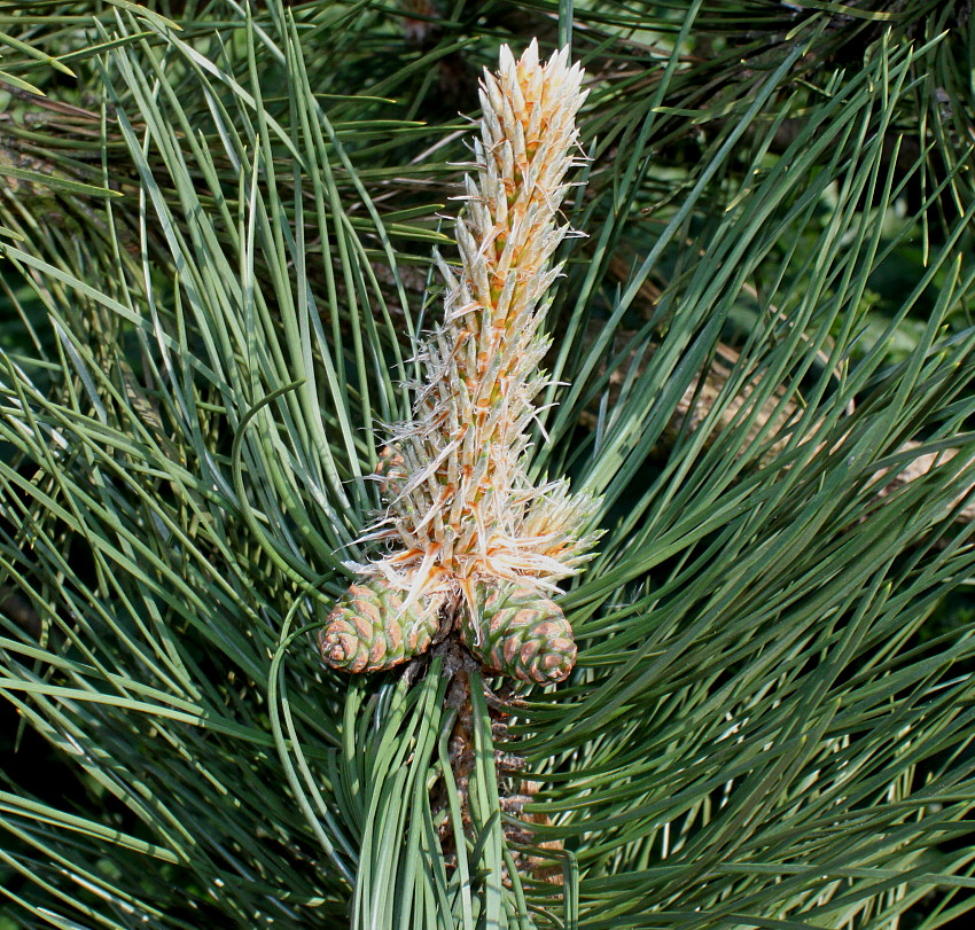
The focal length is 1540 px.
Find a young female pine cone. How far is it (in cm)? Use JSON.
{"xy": [376, 627], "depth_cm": 30.3}
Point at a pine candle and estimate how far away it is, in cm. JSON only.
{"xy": [484, 417], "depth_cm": 30.0}
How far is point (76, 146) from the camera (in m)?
0.367
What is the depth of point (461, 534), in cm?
31.3
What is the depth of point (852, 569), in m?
0.264
